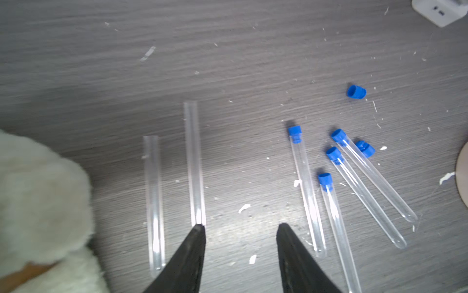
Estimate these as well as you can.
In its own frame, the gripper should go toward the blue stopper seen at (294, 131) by 2.8 inches to the right and 0.3 inches up.
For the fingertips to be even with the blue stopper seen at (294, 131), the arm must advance 4.9 inches.
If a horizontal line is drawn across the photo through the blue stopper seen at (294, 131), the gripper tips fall below it.
